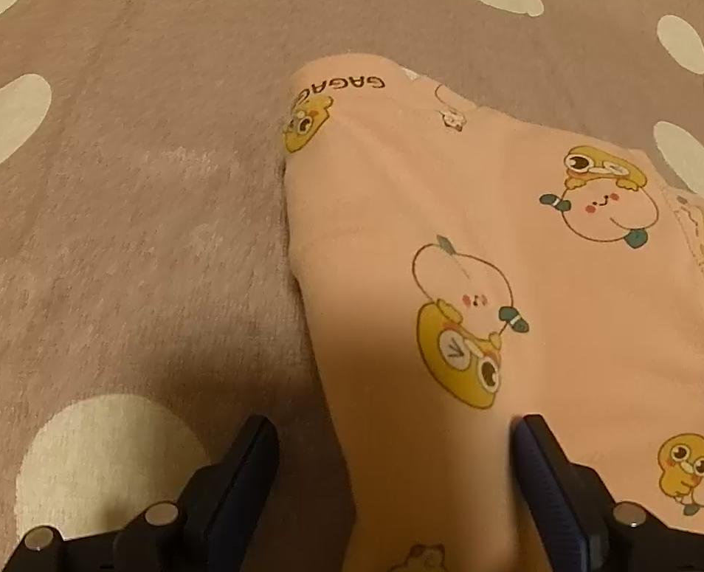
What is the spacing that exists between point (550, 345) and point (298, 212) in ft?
0.26

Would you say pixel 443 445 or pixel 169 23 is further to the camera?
pixel 169 23

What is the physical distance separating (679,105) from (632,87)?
51mm

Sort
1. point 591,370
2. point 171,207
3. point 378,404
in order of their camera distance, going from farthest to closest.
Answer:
point 171,207 → point 591,370 → point 378,404

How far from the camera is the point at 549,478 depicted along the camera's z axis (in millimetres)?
81

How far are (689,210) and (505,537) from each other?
0.14 m

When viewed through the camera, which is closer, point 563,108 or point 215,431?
point 215,431

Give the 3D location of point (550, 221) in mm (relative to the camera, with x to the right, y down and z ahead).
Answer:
(63, -22, 135)

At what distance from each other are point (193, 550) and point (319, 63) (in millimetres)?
142

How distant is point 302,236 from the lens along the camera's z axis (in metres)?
0.12

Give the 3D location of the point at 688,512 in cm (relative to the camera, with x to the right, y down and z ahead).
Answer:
(9.9, 6.8, 9.5)

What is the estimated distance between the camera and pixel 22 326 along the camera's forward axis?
11.9cm

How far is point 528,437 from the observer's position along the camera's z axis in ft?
0.31

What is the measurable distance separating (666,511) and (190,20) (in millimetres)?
300

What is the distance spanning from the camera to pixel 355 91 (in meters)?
0.13

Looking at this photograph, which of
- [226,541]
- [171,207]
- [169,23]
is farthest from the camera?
[169,23]

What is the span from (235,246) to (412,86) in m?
0.08

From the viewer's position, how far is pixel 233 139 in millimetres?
162

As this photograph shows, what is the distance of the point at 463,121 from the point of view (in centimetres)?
14.5

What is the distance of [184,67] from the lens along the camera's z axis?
0.18 metres

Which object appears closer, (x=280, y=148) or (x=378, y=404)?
(x=378, y=404)

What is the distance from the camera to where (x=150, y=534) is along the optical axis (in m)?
0.07

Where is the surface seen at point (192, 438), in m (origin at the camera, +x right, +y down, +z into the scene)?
(-0.044, 0.040, 0.112)
